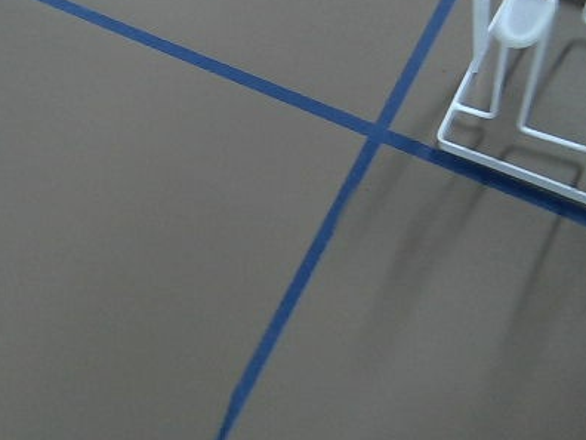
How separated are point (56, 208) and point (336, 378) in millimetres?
239

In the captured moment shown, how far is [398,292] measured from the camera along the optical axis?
1.389 feet

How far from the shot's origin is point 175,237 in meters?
0.469

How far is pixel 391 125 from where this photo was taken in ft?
1.478

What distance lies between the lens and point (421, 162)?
439 millimetres

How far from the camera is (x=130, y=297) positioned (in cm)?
46.7

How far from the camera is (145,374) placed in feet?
1.479

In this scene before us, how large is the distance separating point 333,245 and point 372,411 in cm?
10.1

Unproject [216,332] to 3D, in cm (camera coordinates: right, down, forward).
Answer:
(-4.9, 7.2, 44.5)

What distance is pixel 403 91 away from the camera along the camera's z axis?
1.490 feet

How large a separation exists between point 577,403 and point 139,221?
293mm

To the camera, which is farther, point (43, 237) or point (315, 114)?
point (43, 237)

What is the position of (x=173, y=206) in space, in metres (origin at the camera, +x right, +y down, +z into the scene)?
(-0.083, -0.009, 0.476)

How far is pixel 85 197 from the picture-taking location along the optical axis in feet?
1.625

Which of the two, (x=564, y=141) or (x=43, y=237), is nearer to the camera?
(x=564, y=141)

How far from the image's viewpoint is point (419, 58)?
0.457 m

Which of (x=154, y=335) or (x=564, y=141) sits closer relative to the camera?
(x=564, y=141)

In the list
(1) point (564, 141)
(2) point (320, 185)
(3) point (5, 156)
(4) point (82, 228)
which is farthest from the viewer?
(3) point (5, 156)

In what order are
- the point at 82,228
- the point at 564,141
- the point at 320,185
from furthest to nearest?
the point at 82,228 > the point at 320,185 > the point at 564,141

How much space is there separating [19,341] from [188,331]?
0.128 m

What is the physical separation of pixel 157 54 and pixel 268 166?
13.4cm

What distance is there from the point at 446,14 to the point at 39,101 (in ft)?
1.037

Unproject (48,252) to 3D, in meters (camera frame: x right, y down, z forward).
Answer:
(-0.178, 0.024, 0.492)
